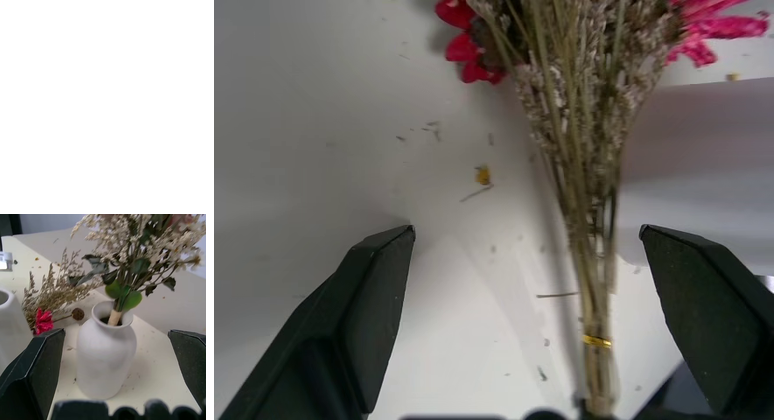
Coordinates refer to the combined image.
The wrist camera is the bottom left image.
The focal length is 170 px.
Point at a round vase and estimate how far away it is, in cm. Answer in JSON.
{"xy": [105, 351], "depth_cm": 20.1}
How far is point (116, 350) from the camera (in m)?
0.20
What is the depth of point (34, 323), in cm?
29.0
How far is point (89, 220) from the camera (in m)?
0.14
